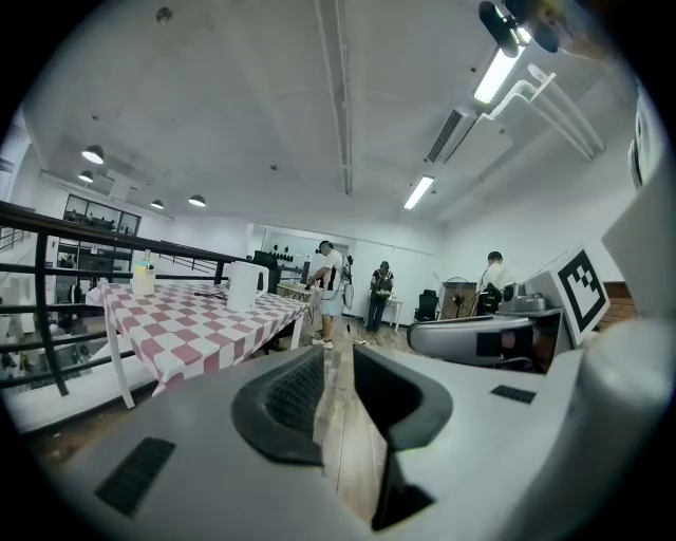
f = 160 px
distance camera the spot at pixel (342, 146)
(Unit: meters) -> Maybe 2.56 meters.
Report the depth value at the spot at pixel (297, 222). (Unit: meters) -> 4.25 meters from the camera.
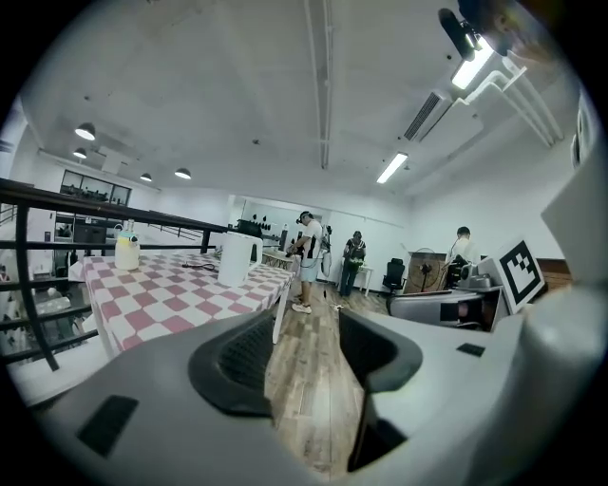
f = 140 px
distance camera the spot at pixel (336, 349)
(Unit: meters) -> Maybe 1.29 meters.
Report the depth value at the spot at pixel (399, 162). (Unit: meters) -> 2.12 meters from the camera.
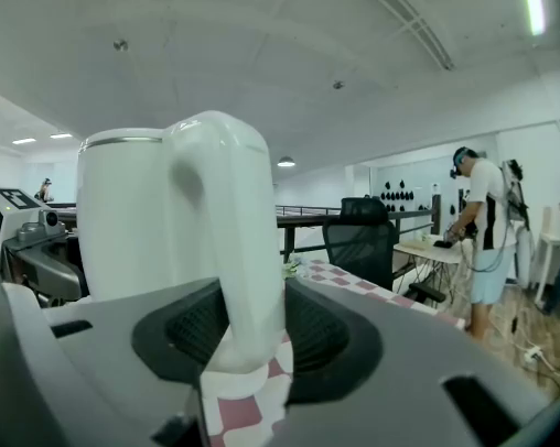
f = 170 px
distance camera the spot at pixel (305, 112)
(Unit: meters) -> Maybe 3.72 meters.
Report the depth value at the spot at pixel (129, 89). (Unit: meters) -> 1.85 meters from the camera.
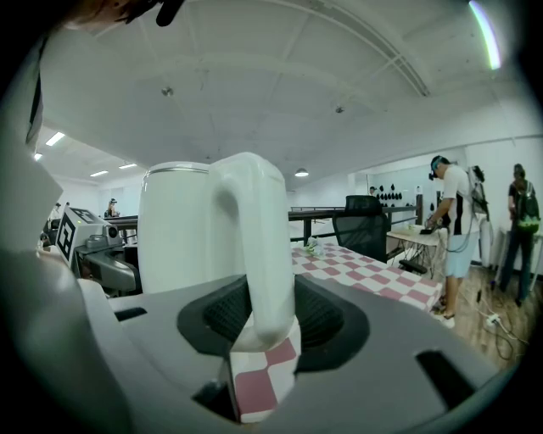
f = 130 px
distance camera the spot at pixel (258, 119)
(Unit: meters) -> Maybe 3.00 meters.
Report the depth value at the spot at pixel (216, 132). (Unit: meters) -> 3.33 meters from the camera.
